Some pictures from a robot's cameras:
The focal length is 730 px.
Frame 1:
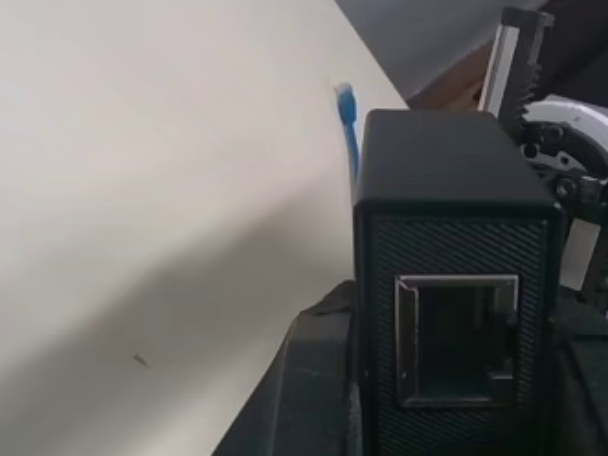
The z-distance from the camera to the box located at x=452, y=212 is 2.8 in.
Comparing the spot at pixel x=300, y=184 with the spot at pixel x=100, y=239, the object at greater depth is the spot at pixel x=300, y=184.
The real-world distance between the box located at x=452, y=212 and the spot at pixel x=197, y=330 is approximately 8.2 in.
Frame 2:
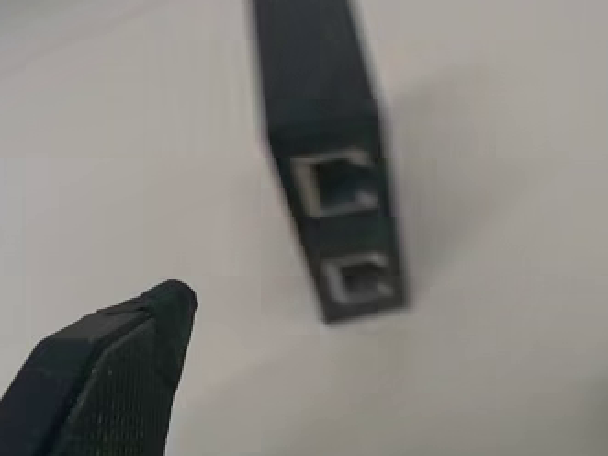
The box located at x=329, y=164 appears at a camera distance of 4.6 in.
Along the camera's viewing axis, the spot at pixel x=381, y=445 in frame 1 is 3.0 in out.
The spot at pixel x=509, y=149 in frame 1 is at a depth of 3.7 in.
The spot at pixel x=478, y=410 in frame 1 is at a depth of 2.9 in.
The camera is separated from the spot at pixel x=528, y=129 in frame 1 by 7.4 in.
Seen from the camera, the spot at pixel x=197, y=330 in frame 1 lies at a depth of 10.6 in.
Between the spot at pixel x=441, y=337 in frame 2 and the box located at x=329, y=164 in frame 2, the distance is 1.8 in.
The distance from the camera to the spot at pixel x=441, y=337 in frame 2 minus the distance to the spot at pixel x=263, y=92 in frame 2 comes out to 0.9 in.
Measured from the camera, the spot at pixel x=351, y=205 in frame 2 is 4.9 in away.
